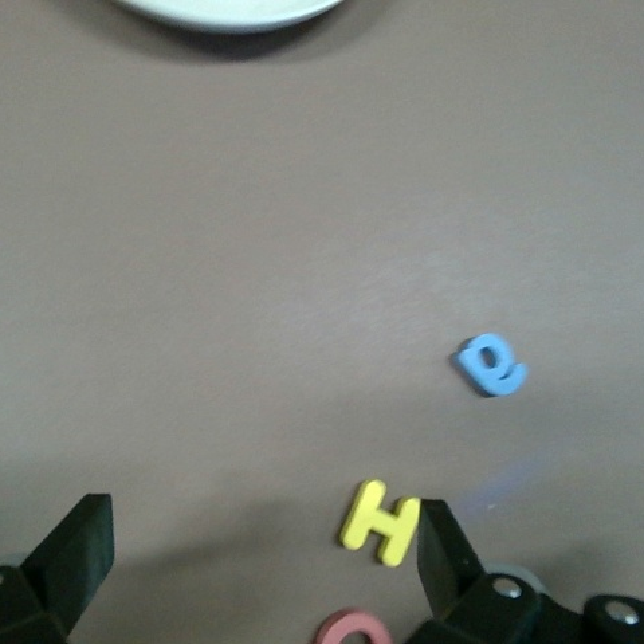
To wedge a folded napkin into the gap between the yellow letter near [397, 523] and the blue foam letter near [497, 376], which side of the blue foam letter near [497, 376] should it go against, from the camera's view: left or right?
left

Nudge the blue foam letter near [497, 376] a little leftward in the picture: are the yellow letter near [397, 523] and the blue foam letter near [497, 376] then further apart or closer together?
closer together

